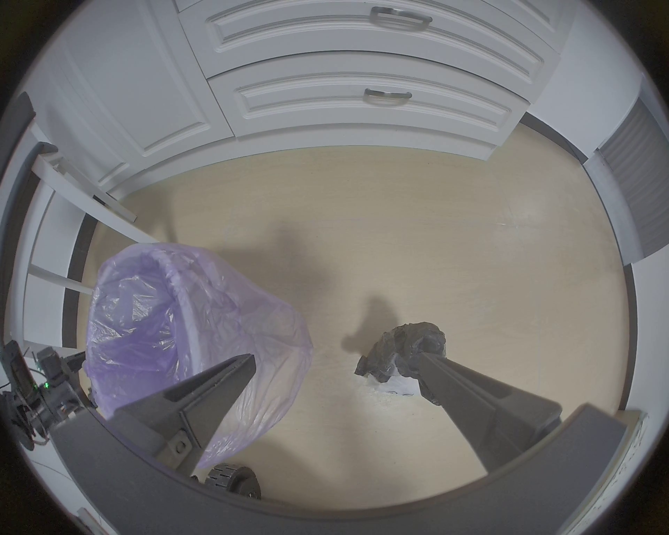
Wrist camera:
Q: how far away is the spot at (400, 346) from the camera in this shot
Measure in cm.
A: 20.8 centimetres.
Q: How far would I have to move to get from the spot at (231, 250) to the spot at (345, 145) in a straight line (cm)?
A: 42.2 centimetres.
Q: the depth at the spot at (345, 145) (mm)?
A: 462 millimetres.
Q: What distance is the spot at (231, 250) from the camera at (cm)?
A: 38.5 centimetres.
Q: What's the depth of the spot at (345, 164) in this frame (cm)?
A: 44.3 centimetres.
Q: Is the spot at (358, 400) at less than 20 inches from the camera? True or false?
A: True.
